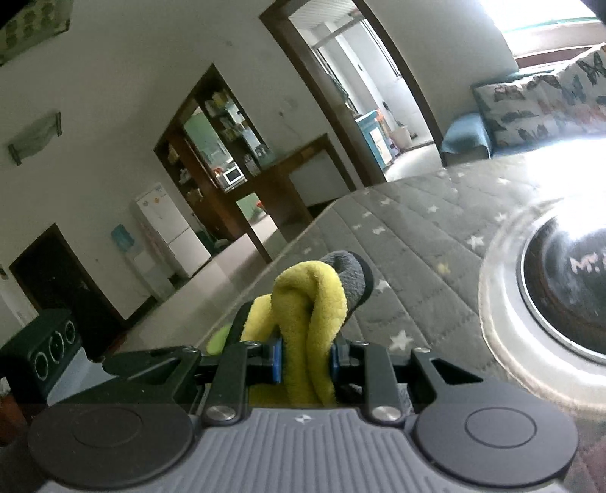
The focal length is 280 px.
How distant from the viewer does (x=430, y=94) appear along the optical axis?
1576 mm

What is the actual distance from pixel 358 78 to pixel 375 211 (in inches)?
157.60

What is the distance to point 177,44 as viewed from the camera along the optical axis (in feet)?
7.468

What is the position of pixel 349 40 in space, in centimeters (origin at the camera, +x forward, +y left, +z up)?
(328.9, -71.5, 343.3)

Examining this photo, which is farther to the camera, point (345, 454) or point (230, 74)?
point (230, 74)

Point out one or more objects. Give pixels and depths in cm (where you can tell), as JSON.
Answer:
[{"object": "green bottle", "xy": [217, 341]}, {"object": "cloth", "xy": [311, 314], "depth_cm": 11.8}]

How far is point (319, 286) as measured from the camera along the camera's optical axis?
11.9cm

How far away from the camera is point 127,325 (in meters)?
3.599

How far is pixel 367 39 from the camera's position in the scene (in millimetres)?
3193

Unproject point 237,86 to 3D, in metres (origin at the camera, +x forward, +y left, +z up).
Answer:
(2.398, 0.666, 1.794)

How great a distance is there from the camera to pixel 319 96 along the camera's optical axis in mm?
2077

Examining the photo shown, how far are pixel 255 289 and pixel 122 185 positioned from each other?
163.24 inches

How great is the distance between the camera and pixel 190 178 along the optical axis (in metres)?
4.007

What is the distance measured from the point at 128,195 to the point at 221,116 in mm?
1902

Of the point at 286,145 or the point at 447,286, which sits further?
the point at 286,145

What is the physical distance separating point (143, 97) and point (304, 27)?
2.464 metres

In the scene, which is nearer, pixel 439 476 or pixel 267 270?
pixel 439 476

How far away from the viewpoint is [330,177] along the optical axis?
2.526 metres
